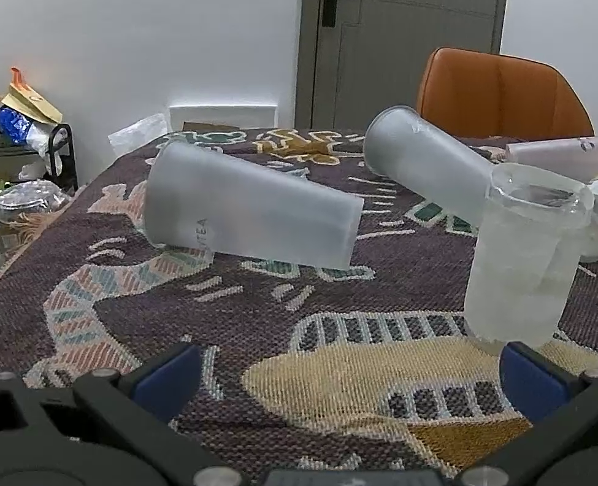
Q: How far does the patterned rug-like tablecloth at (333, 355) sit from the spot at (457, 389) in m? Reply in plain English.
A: approx 0.070 m
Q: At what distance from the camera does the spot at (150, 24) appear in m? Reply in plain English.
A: It's 1.605 m away.
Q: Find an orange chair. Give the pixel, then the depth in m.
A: (500, 94), 0.936 m
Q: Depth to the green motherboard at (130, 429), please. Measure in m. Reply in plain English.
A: I don't see the green motherboard anywhere in the frame.
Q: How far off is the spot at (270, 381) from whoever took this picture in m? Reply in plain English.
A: Maybe 0.227 m.
